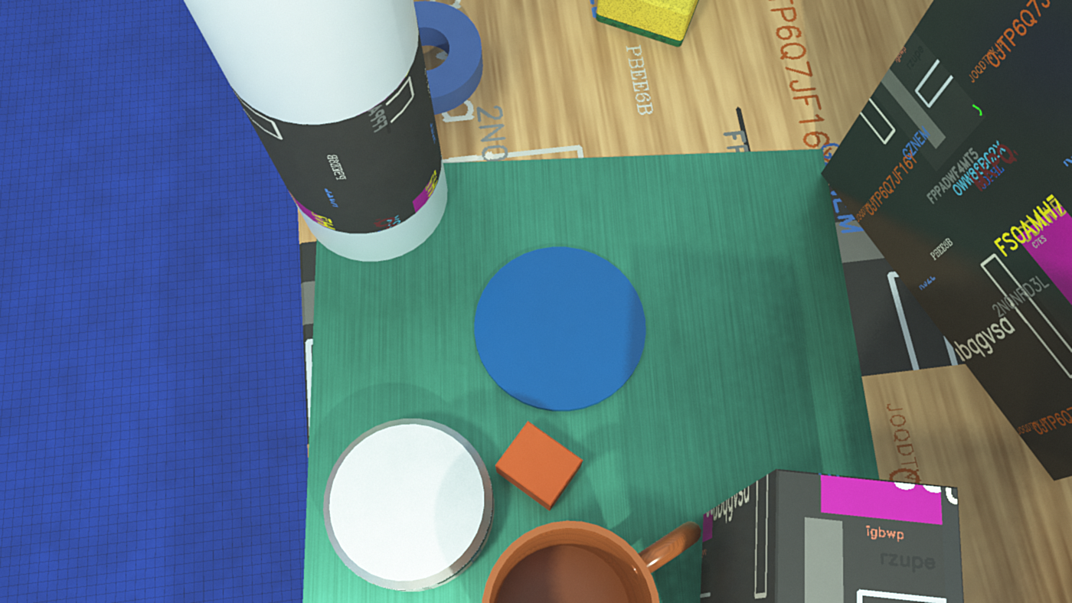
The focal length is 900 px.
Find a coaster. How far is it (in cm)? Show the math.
Pixel: (560, 329)
Endpoints: (475, 329), (645, 329)
Size in the image = 645 - 475 = 170 px
Physical size: about 9.7 cm
Distance from the camera = focal length * physical size / size in the image = 900 * 9.7 / 170 = 51.4 cm
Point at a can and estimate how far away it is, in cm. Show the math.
Pixel: (409, 505)
Endpoints: (408, 418), (408, 591)
Size in the image = 591 - 418 = 173 px
Physical size: about 8.4 cm
Distance from the camera = focal length * physical size / size in the image = 900 * 8.4 / 173 = 43.7 cm
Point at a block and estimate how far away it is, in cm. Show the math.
Pixel: (538, 465)
Endpoints: (510, 444), (567, 486)
Size in the image = sqrt((567 - 510)^2 + (486 - 444)^2) = 71 px
Physical size: about 3.6 cm
Distance from the camera = focal length * physical size / size in the image = 900 * 3.6 / 71 = 45.6 cm
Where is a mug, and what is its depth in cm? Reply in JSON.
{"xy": [582, 565], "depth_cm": 47.2}
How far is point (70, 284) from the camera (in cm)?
144.2
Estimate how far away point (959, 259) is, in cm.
47.3
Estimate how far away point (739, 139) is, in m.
0.56
